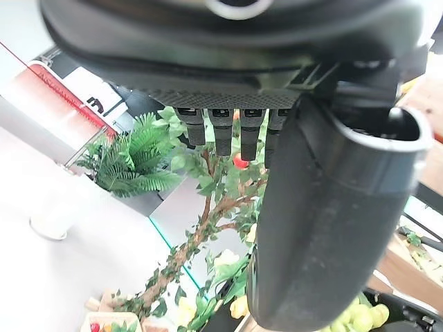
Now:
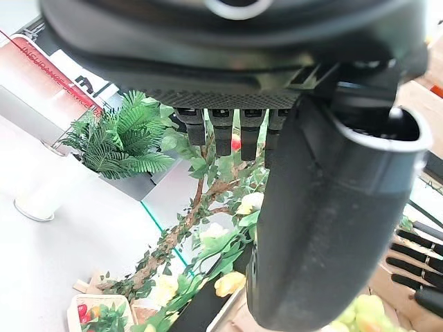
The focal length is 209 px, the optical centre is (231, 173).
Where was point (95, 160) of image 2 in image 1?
[107, 179]
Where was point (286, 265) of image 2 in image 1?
on the gripper
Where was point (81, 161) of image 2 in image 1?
[94, 181]
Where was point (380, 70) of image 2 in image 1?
on the gripper
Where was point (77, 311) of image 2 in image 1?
[89, 329]
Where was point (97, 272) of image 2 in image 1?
[109, 291]
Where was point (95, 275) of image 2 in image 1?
[106, 293]
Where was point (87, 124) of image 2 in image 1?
[100, 146]
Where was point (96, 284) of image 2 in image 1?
[107, 302]
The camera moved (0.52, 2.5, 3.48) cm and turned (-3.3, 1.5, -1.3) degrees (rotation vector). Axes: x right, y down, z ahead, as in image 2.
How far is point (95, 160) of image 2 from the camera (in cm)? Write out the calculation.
Same point in image 1: (107, 179)
Lens distortion: small
Without the rotation = (107, 179) rotated by (3.3, -1.5, 1.3) degrees = (99, 164)
Disparity in x = 99 - 95 = 4 px, too small to triangulate
Depth by eye ≈ 121.8 cm
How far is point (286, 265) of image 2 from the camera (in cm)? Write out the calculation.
Same point in image 1: it moves with the camera, so can't triangulate
Depth by eye ≈ 7.5 cm
